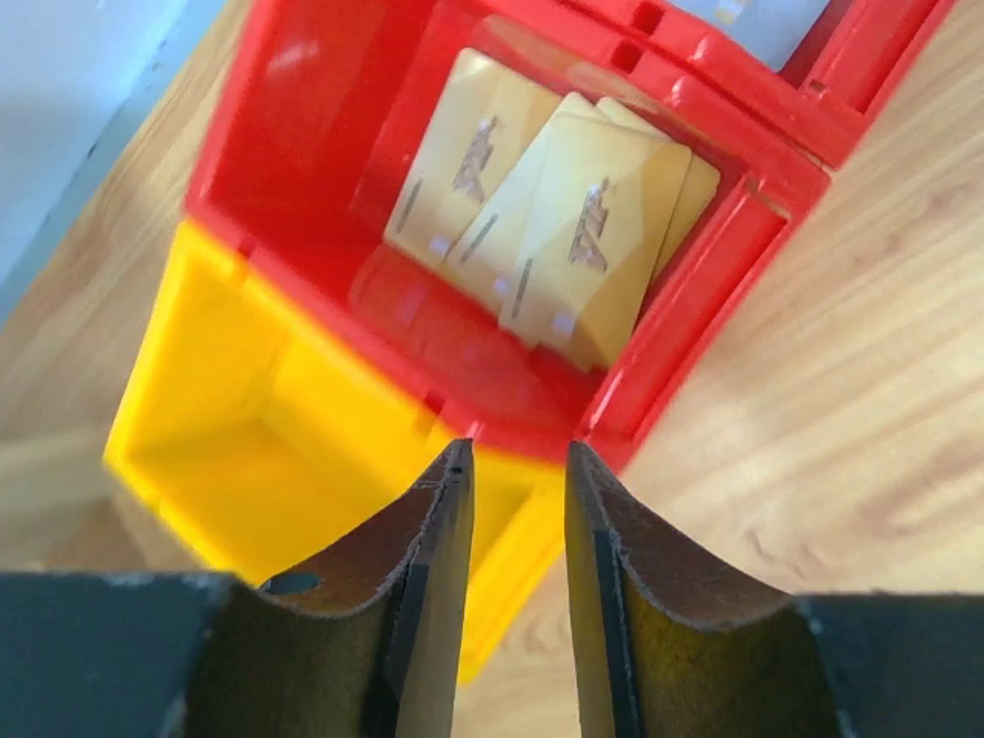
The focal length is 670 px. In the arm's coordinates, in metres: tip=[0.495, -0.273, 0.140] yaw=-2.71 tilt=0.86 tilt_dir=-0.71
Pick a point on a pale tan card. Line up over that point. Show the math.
Pale tan card: pixel (491, 114)
Going straight down, the gripper lands at: (621, 402)
Error right in the image ≈ -0.066 m
Error up in the image ≈ 0.104 m
Image right, in the arm's axes = (cos(yaw), sin(yaw)) = (cos(-2.71), sin(-2.71)) = (-0.908, -0.418)
Image up, in the arm's axes = (-sin(yaw), cos(yaw)) = (0.418, -0.908)
Move = error right × image right + error up × image up = -0.066 × (-0.908, -0.418) + 0.104 × (0.418, -0.908) = (0.103, -0.067) m
Target = tip + move = (0.495, -0.273) + (0.103, -0.067) = (0.598, -0.340) m
Length of the move = √(0.103² + (-0.067)²) = 0.123 m
Lined up before moving (within 0.02 m)? 0.123 ≥ 0.02, so no
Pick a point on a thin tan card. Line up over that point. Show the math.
Thin tan card: pixel (614, 169)
Going straight down, the gripper lands at: (621, 402)
Error right in the image ≈ -0.015 m
Error up in the image ≈ 0.080 m
Image right, in the arm's axes = (cos(yaw), sin(yaw)) = (cos(-2.71), sin(-2.71)) = (-0.908, -0.418)
Image up, in the arm's axes = (-sin(yaw), cos(yaw)) = (0.418, -0.908)
Move = error right × image right + error up × image up = -0.015 × (-0.908, -0.418) + 0.080 × (0.418, -0.908) = (0.047, -0.066) m
Target = tip + move = (0.495, -0.273) + (0.047, -0.066) = (0.542, -0.339) m
Length of the move = √(0.047² + (-0.066)²) = 0.081 m
Lined up before moving (within 0.02 m)? 0.081 ≥ 0.02, so no
